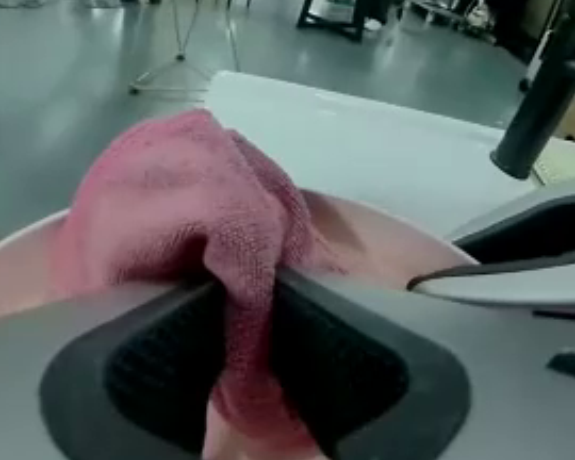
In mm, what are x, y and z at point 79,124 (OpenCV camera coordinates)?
(-690, -310, 903)

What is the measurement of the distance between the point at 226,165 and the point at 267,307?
0.047 m

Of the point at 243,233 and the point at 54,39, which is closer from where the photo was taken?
the point at 243,233

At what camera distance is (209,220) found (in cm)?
9.2

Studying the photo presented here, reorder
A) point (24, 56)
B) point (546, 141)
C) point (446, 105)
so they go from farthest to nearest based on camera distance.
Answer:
point (446, 105) → point (24, 56) → point (546, 141)

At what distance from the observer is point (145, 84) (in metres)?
1.132

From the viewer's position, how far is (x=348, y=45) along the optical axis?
79.05 inches

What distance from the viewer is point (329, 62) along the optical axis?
1.724 metres

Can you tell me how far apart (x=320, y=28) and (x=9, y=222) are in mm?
2355

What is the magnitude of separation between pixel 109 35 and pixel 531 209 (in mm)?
1867

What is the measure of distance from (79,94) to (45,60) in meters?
0.368

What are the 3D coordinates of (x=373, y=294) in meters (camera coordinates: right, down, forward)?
(0.024, 0.018, 0.094)

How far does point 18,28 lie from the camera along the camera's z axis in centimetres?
115.3

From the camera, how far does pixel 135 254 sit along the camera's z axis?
0.318 ft

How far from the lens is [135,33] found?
55.42 inches

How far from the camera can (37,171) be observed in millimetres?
762

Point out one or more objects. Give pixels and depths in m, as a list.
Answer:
- plate (397, 250): 0.169 m
- cloth (199, 211): 0.094 m

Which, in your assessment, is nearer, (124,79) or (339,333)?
(339,333)
